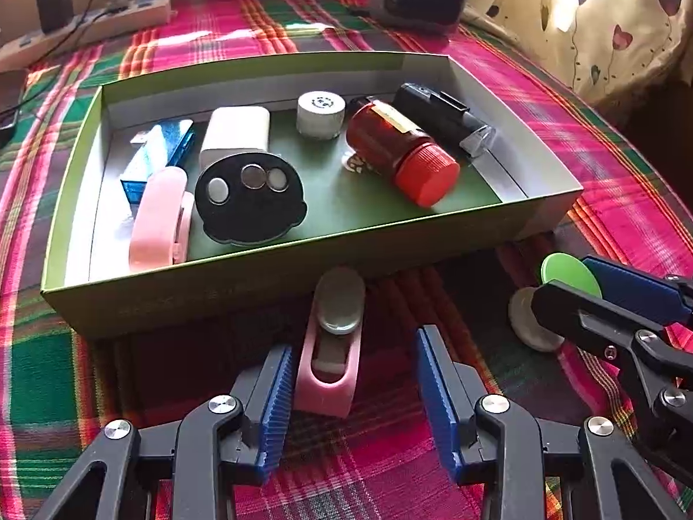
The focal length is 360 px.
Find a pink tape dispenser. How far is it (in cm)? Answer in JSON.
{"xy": [331, 360], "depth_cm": 10.7}
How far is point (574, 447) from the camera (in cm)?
6.0
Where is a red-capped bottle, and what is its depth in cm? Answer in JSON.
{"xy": [404, 152], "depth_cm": 16.3}
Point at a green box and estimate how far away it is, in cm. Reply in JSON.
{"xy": [217, 290], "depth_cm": 11.0}
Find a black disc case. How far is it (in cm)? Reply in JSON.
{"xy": [250, 199], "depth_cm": 14.1}
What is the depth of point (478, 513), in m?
0.09
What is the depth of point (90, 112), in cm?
14.1
